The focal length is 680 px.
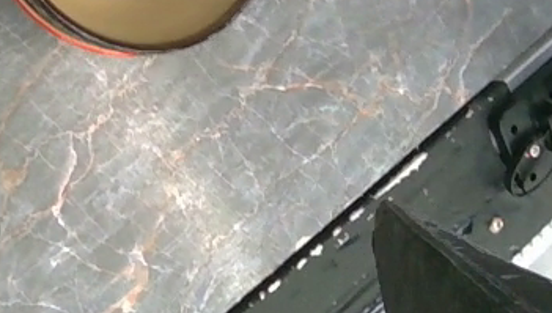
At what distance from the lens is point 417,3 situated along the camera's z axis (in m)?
0.418

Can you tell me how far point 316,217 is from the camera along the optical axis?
40.5 cm

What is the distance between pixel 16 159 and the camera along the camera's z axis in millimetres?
307

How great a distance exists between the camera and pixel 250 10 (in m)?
0.359

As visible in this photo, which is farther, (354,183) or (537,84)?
(537,84)

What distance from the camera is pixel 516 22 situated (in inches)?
18.27

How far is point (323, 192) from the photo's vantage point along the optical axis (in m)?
0.405

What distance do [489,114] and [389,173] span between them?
0.087 metres

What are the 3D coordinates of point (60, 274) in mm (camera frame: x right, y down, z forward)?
(-107, 58, 328)

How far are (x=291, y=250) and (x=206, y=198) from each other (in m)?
0.066

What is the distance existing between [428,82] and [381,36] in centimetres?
4.7

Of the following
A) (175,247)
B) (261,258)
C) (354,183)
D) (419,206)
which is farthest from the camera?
(419,206)

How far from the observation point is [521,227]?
49.3 centimetres

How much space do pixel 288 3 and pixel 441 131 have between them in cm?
14.0

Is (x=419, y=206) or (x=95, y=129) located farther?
(x=419, y=206)

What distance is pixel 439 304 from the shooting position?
0.116 metres

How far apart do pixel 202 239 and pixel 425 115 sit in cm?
16.4

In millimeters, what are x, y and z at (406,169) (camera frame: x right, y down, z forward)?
(79, 7, 435)

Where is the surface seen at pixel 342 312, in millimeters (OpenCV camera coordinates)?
(39, 94, 427)

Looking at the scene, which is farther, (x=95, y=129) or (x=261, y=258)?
(x=261, y=258)

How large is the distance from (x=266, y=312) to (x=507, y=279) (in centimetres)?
30.5

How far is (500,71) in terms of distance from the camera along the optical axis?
0.464 meters

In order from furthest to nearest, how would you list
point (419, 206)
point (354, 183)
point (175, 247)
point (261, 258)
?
point (419, 206)
point (354, 183)
point (261, 258)
point (175, 247)
